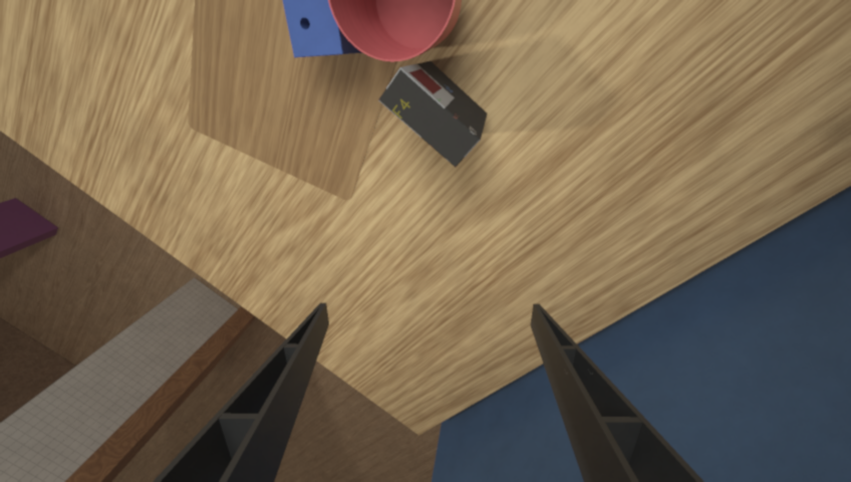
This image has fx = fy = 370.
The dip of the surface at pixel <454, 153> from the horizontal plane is 0°.
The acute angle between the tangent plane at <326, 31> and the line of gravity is 90°.
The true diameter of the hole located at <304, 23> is 0.9 cm.
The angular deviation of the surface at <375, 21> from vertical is 6°.
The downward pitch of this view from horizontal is 60°.
